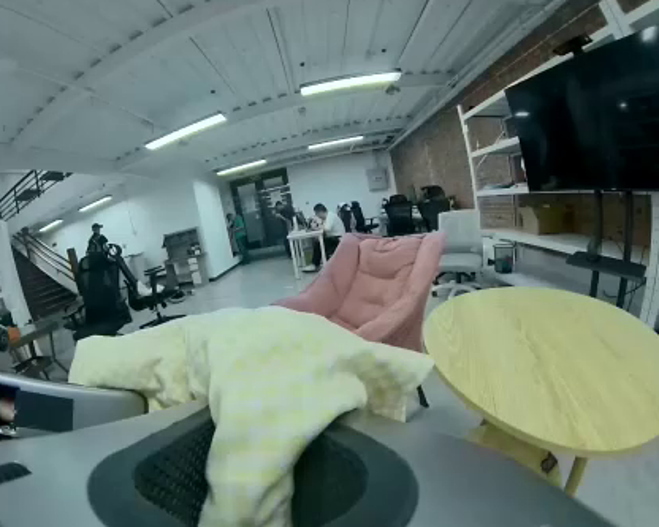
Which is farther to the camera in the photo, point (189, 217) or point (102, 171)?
point (189, 217)

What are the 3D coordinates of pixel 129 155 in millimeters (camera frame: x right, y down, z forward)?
(-3430, -2058, 3120)

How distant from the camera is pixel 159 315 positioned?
2.321 metres

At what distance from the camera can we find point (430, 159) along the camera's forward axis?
15.559 feet

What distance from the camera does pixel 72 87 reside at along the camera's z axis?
108.3cm

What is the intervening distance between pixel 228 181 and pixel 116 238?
2.952 meters

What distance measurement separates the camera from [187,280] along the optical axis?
4.569 m

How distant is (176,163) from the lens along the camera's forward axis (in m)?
4.201

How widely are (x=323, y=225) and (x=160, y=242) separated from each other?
3469 millimetres

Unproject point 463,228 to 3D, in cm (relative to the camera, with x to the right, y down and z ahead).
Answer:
(142.7, -36.9, 253.4)

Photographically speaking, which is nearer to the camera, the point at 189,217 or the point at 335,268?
the point at 335,268

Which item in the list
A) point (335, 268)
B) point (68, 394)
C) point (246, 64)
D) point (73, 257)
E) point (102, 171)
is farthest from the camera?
point (73, 257)

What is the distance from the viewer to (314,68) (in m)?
2.700

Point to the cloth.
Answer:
[249,466]

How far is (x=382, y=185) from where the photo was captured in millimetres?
5599

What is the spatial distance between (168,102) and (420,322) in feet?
11.678

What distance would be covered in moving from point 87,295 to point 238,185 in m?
3.943

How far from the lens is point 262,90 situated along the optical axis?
2908 mm
